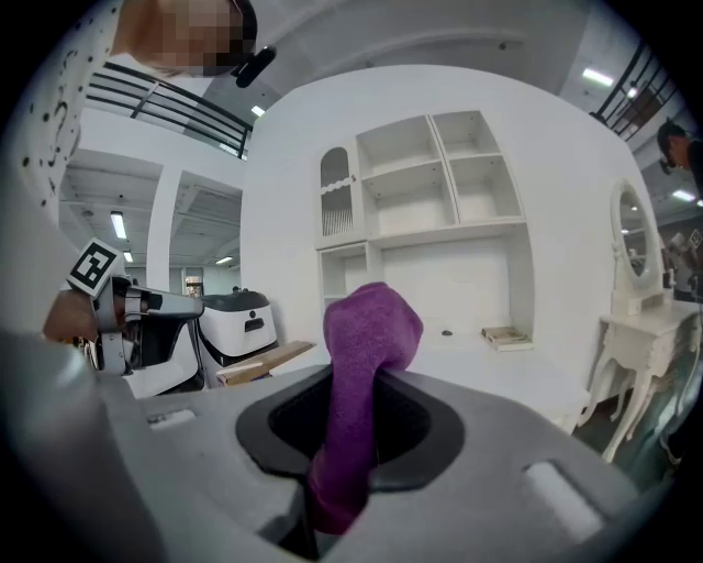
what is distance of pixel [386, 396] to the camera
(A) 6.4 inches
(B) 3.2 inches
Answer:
(B)
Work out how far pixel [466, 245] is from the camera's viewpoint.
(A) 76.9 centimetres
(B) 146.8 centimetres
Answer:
(A)
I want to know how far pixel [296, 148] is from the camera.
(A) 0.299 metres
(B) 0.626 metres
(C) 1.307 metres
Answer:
(C)
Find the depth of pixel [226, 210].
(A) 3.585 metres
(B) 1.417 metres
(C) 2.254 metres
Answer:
(C)
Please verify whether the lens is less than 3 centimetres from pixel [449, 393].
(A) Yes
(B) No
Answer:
(B)
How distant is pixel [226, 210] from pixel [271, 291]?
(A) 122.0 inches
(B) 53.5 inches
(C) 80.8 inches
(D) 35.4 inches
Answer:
(C)
